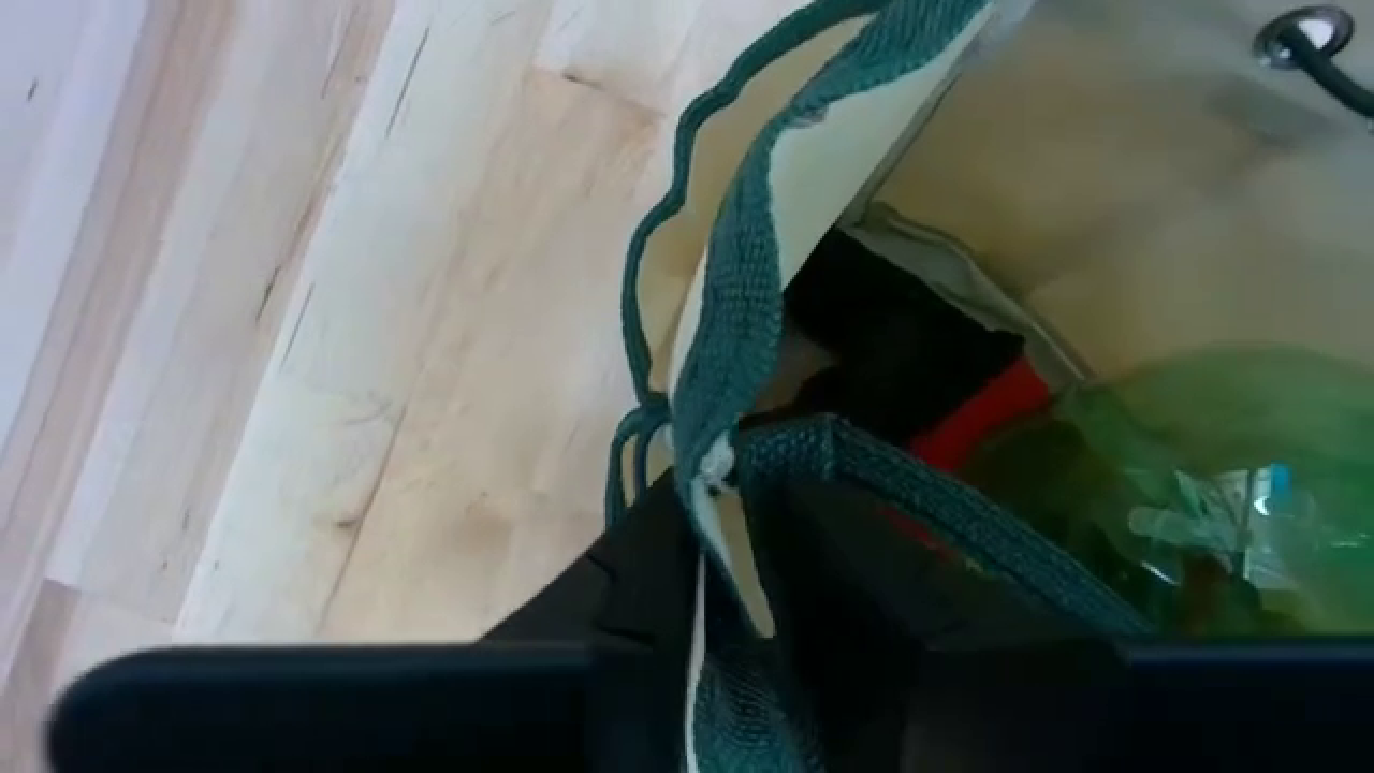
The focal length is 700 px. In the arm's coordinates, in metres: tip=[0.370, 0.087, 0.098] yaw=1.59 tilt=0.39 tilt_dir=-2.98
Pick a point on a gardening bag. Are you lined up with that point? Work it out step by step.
Gardening bag: at (739, 464)
Going straight down, the gripper lands at: (752, 502)
Gap right in the picture ≈ -0.002 m
Gap up in the picture ≈ 0.007 m
Picture right, in the arm's axes = (cos(yaw), sin(yaw)) = (cos(1.59), sin(1.59)) = (-0.019, 1.000)
Picture up, in the arm's axes = (-sin(yaw), cos(yaw)) = (-1.000, -0.019)
Move = gap right · picture right + gap up · picture up = -0.002 · (-0.019, 1.000) + 0.007 · (-1.000, -0.019) = (-0.007, -0.002) m
Target = tip + move = (0.370, 0.087) + (-0.007, -0.002) = (0.363, 0.085) m
Distance to move = √((-0.007)² + (-0.002)²) = 0.007 m
Lined up (within 0.02 m)? 0.007 < 0.02, so yes
